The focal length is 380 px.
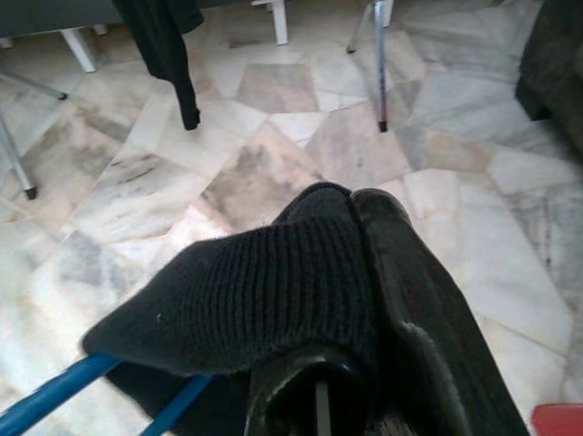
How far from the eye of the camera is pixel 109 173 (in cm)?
110.2

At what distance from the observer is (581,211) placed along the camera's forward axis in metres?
0.954

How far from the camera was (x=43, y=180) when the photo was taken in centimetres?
110.8

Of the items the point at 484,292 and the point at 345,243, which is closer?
the point at 345,243

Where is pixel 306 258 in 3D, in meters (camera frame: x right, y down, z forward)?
(0.003, 0.007, 0.065)

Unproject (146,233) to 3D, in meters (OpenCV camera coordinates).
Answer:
(-0.384, 0.042, 0.993)

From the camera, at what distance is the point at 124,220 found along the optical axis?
101.8 centimetres

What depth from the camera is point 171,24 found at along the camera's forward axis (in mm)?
840

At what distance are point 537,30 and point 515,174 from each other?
39.2 centimetres

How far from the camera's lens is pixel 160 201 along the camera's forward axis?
1.040 m

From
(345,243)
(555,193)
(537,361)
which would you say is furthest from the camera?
(555,193)

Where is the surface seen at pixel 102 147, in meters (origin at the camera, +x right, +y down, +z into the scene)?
(-0.589, -0.219, 1.156)

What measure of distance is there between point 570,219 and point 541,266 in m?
0.163

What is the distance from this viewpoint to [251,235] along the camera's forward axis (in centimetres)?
7.3

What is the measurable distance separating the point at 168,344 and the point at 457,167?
1088 mm

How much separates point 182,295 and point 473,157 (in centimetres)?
112.7

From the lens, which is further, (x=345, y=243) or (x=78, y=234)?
(x=78, y=234)

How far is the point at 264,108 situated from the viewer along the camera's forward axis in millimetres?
1186

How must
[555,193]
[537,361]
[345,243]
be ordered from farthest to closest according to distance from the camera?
1. [555,193]
2. [537,361]
3. [345,243]

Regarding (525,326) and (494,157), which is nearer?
(525,326)

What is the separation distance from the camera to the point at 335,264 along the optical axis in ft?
0.208

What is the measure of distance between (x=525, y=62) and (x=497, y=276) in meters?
0.637

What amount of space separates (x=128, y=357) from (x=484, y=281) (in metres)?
0.938
